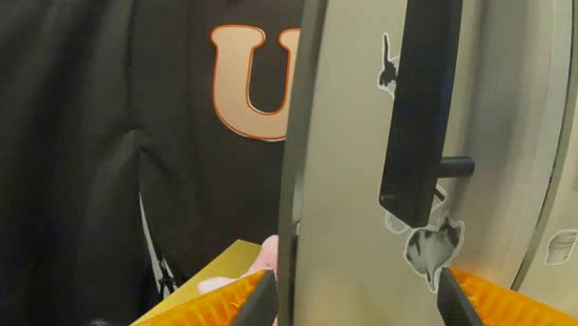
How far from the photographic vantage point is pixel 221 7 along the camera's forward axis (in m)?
0.780

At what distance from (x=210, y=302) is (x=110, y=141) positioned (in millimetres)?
849

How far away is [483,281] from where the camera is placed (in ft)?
0.389

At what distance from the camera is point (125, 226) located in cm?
90.2

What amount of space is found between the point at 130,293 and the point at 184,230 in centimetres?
32.0

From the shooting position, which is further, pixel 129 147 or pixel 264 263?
pixel 129 147

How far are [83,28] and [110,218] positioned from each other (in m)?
0.562

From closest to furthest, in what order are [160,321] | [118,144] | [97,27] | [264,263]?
[160,321]
[264,263]
[97,27]
[118,144]

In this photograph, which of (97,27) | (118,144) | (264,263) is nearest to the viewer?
(264,263)

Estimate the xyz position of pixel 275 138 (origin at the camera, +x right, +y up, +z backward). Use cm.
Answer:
(-3.3, 6.8, -82.9)

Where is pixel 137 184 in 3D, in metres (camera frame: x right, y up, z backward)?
(-0.448, -0.085, -0.918)

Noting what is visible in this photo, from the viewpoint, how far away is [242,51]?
79.4 centimetres

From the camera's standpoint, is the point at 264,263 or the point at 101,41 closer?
the point at 264,263

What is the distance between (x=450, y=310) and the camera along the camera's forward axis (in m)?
0.118

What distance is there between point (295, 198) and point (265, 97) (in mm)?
503

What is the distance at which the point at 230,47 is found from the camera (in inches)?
31.54

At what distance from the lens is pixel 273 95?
0.800 m

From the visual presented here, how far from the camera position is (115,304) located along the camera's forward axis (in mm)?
851

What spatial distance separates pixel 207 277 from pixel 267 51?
0.647 meters

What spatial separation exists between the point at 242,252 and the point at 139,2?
2.753 feet

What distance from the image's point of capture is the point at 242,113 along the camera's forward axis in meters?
0.839

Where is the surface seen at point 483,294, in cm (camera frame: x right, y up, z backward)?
(7.3, -6.4, -10.9)
